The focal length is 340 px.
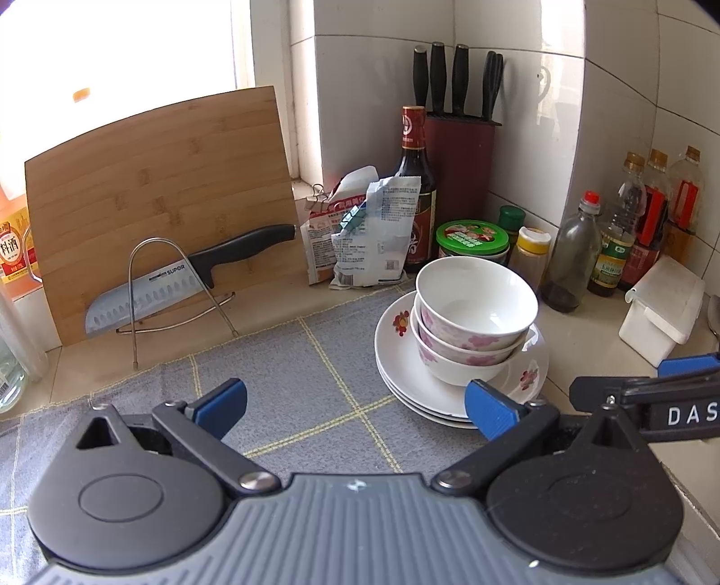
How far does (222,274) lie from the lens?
1.243 feet

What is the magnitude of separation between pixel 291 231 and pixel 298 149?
0.746 feet

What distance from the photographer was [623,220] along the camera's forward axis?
1.237 ft

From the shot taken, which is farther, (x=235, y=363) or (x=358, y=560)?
(x=235, y=363)

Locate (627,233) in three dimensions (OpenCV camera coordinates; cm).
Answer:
(41.3, -10.5, 38.0)

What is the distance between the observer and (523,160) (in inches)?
16.85

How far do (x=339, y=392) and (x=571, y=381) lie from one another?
26.7 cm

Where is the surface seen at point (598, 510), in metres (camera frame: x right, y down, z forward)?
(0.044, 0.038, 0.040)

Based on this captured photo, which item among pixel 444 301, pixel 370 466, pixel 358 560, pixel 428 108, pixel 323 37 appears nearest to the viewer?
pixel 358 560

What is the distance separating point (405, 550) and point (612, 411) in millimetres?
76

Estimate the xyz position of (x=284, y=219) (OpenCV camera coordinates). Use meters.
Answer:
(-0.089, -0.102, 0.403)

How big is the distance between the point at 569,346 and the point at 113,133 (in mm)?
628

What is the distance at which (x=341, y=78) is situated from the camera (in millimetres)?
406

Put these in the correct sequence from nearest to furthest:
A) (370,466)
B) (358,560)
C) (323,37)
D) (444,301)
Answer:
1. (358,560)
2. (370,466)
3. (444,301)
4. (323,37)

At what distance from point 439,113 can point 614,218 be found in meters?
0.317

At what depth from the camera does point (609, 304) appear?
17.13 inches

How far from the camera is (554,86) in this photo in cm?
32.2

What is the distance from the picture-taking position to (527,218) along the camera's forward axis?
1.507ft

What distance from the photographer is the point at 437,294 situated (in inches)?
12.30

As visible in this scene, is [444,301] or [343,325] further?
[343,325]

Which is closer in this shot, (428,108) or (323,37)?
(323,37)

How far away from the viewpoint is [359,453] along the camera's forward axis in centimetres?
27.9

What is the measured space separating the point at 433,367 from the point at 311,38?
0.452 m
